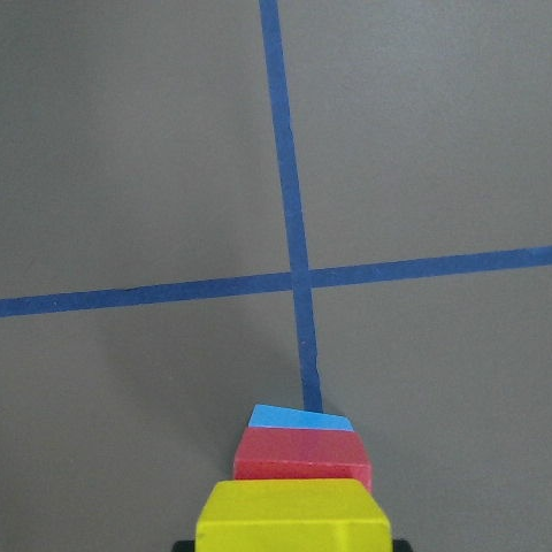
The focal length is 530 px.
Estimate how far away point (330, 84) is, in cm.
29.1
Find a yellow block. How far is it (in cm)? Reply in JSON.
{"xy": [259, 514], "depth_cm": 15.3}
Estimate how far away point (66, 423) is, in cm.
29.4
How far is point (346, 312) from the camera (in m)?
0.286
